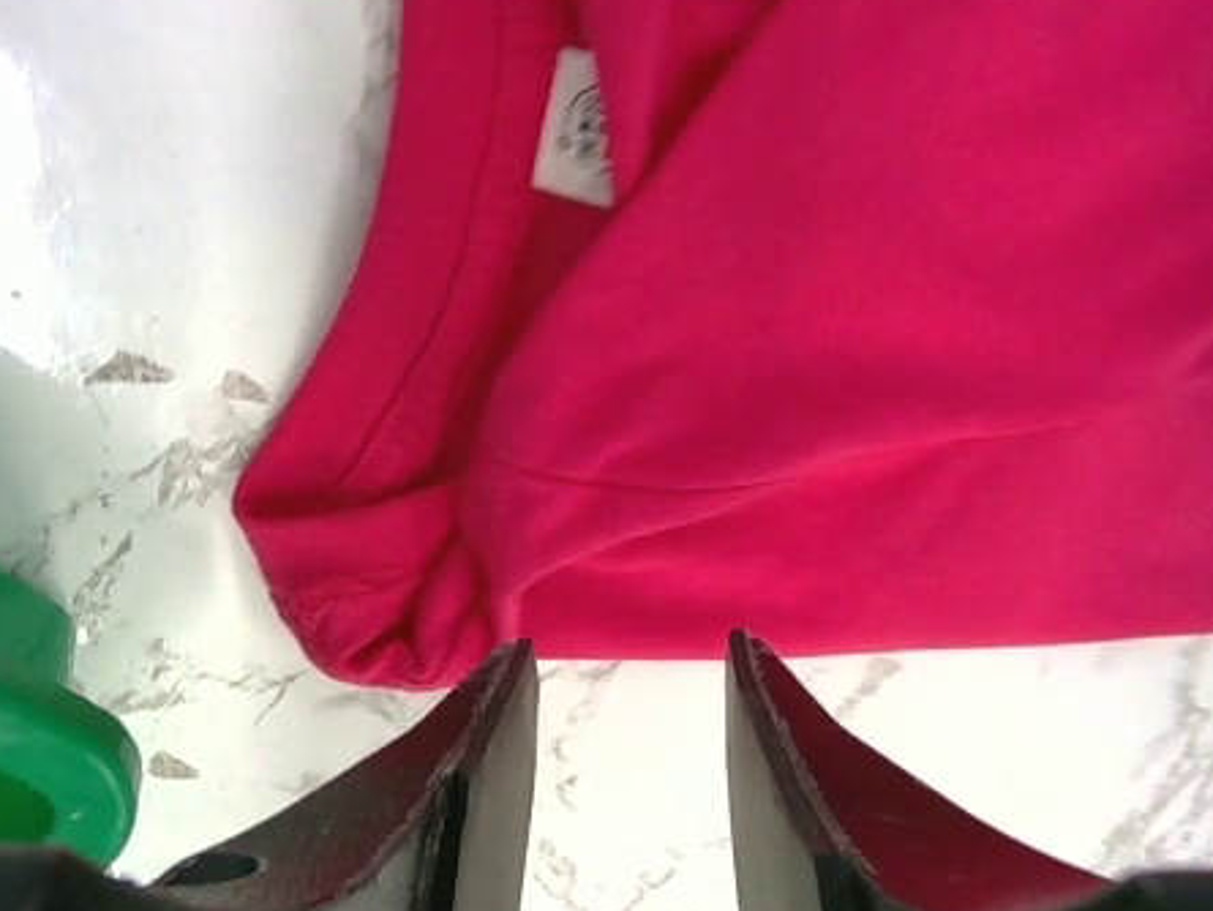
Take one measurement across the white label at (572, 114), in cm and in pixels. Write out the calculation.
Physical size: about 2.6 cm
Edge pixels: (572, 50), (572, 200)
Apparent size = 200 - 50 = 150 px
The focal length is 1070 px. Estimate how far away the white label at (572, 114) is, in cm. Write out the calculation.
Distance from the camera = focal length * physical size / apparent size = 1070 * 2.6 / 150 = 18.5 cm
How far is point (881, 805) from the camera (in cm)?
9.0
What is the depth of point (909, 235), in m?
0.220
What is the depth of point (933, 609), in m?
0.270
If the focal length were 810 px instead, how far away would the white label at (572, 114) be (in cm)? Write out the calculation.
Distance from the camera = focal length * physical size / apparent size = 810 * 2.6 / 150 = 14.0 cm
